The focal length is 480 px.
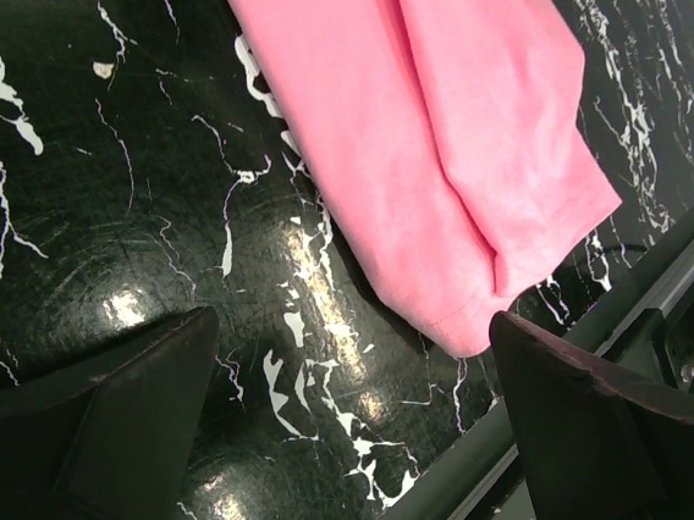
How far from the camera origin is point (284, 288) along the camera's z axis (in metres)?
0.18

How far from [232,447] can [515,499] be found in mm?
155

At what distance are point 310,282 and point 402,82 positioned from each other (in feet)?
0.35

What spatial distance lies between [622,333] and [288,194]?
0.28 m

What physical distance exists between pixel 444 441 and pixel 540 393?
123 mm

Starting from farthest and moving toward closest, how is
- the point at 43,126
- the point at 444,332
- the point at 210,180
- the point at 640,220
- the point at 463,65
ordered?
the point at 640,220
the point at 463,65
the point at 444,332
the point at 210,180
the point at 43,126

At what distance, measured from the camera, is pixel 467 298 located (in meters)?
0.21

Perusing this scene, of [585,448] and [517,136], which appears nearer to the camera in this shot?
[585,448]

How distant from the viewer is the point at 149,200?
16.2 centimetres

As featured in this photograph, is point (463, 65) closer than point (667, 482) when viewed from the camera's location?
No

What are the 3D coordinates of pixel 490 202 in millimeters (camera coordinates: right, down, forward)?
(70, -28, 230)

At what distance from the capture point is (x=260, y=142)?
0.19 metres

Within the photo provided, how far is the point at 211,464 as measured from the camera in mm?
160

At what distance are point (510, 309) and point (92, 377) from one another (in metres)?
0.22

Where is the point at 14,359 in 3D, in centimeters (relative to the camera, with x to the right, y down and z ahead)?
(-9.4, 2.8, 13.5)

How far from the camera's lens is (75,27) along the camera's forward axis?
15.7 centimetres

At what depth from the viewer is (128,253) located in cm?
15.6

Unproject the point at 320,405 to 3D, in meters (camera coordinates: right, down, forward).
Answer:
(-0.010, 0.057, 0.186)

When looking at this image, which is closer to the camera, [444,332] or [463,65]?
[444,332]

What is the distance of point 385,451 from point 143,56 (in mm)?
178

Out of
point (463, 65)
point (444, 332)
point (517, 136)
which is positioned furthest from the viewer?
point (517, 136)

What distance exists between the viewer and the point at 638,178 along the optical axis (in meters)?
0.37

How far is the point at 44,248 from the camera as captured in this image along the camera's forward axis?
0.470ft
